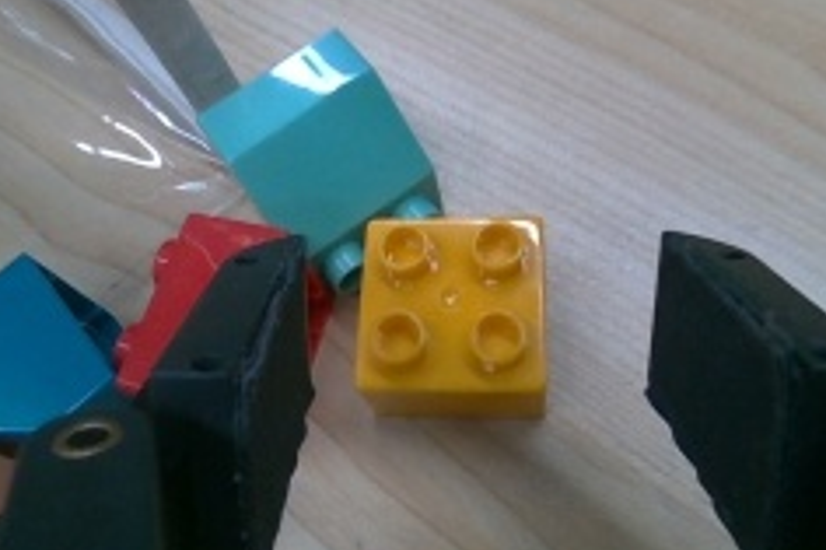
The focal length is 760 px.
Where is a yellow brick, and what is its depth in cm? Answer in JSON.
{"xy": [456, 313], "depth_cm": 12.7}
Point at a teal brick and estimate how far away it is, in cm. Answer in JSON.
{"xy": [313, 145], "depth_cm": 13.6}
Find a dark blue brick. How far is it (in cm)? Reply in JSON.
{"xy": [8, 348], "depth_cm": 12.2}
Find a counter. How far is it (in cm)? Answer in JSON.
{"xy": [813, 29], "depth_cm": 16.5}
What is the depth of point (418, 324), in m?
0.124
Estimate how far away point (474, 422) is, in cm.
13.8
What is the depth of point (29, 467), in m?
0.061
